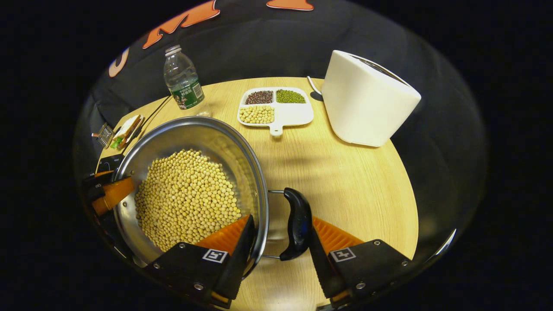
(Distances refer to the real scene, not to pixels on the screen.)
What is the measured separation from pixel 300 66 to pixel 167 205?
66.2 centimetres

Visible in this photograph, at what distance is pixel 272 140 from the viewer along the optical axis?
275 mm

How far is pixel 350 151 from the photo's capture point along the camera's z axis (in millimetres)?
262

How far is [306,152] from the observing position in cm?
26.0

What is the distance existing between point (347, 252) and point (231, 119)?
0.347 metres

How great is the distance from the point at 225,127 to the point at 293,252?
0.584ft

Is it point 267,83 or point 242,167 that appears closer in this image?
point 242,167

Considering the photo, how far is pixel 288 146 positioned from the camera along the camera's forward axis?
0.873 ft

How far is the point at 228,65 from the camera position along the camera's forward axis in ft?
1.316

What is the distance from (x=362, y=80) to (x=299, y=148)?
18.3 cm

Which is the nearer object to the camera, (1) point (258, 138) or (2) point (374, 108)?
(2) point (374, 108)

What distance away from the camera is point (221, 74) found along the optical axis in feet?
1.408

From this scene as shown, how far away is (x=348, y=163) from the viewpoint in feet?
0.810

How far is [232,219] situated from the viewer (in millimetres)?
186

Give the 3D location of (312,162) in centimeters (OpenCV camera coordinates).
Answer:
(6.8, -1.4, 24.9)

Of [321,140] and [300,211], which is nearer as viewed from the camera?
[300,211]

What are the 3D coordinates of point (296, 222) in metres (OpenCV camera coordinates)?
(0.020, 0.054, 0.119)

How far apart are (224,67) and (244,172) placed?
54.2 cm

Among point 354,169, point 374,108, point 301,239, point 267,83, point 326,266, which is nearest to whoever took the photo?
point 326,266

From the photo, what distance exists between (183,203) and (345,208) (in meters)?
0.271

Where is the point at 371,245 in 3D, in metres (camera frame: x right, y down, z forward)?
(0.067, 0.060, 0.066)

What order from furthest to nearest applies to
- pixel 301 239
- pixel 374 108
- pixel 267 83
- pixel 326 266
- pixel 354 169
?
pixel 267 83, pixel 354 169, pixel 374 108, pixel 301 239, pixel 326 266

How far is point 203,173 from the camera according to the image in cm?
21.9
